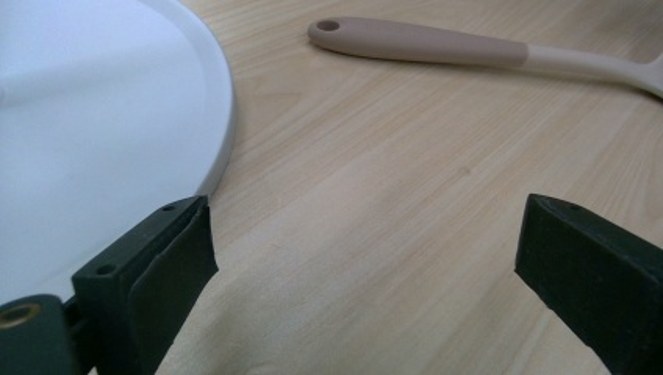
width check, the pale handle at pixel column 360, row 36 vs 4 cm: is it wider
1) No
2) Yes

1

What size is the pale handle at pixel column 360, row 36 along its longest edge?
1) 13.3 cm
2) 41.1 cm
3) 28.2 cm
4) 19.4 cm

1

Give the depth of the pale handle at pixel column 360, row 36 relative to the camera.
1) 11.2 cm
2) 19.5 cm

2

